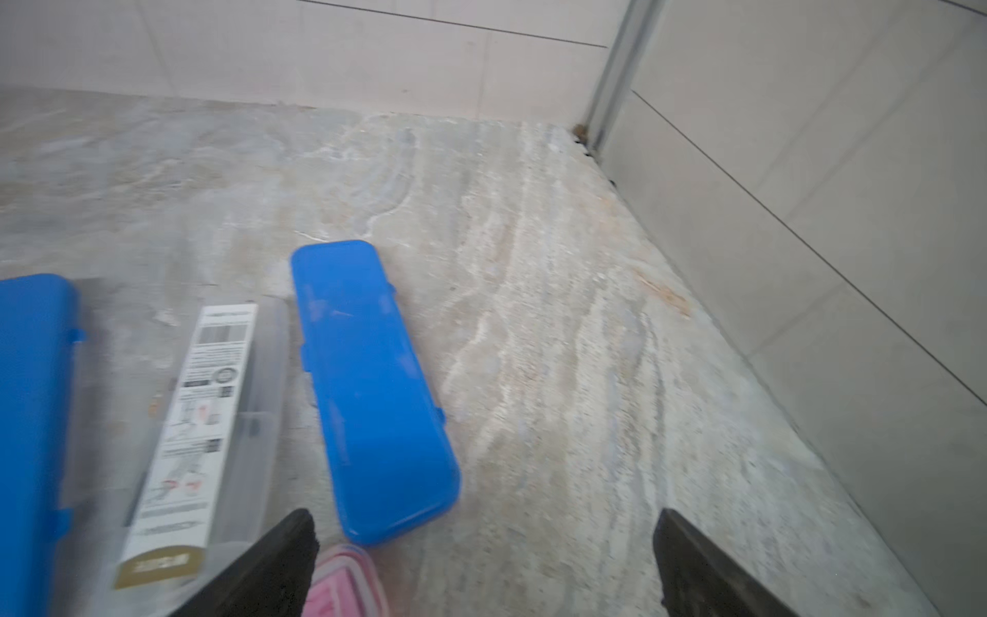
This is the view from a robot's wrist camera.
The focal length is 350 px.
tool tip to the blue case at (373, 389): 0.090 m
